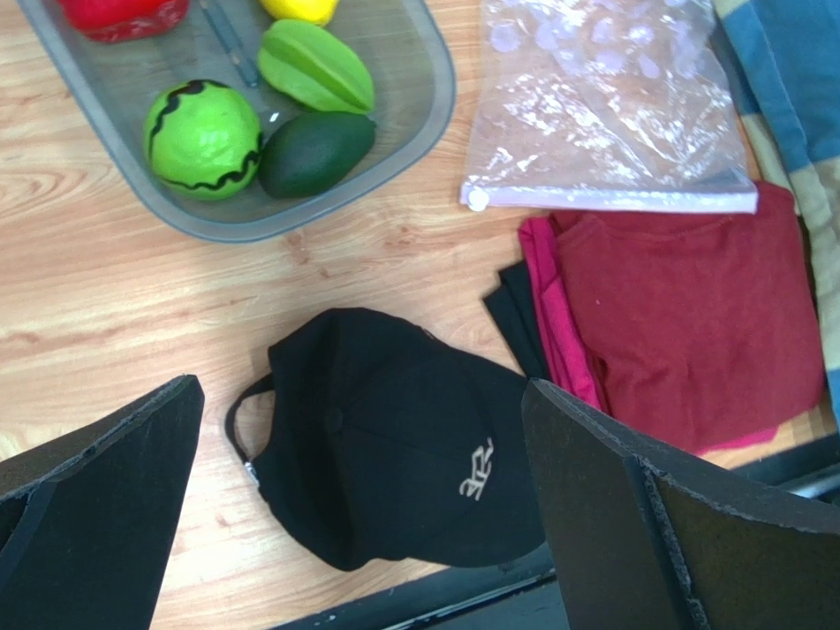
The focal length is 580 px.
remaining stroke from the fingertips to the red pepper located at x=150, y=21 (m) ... 0.356
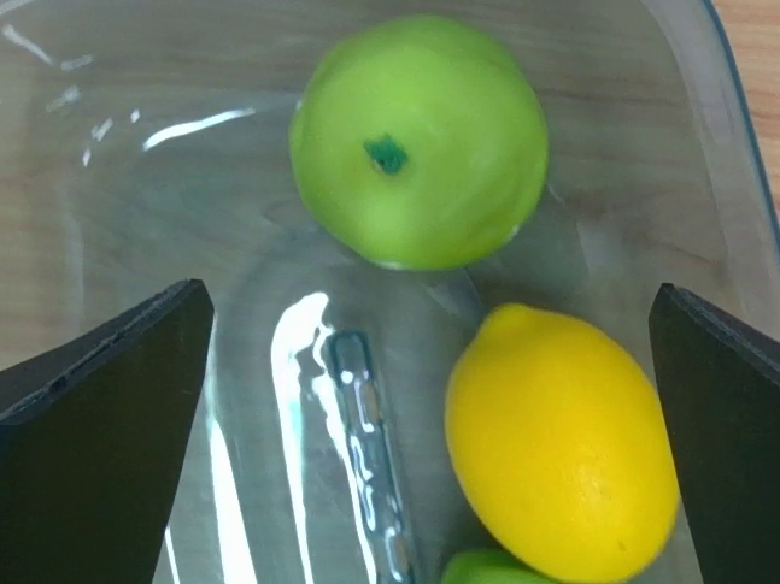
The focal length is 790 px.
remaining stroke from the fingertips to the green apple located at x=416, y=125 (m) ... 0.073
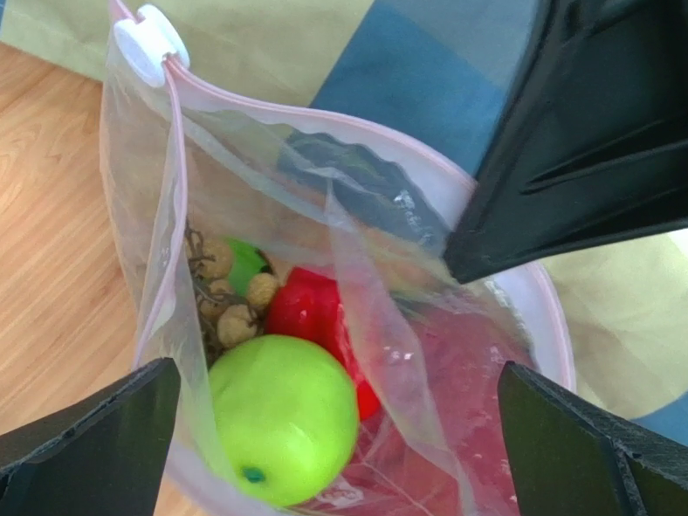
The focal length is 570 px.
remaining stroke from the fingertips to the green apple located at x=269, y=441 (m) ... 0.027
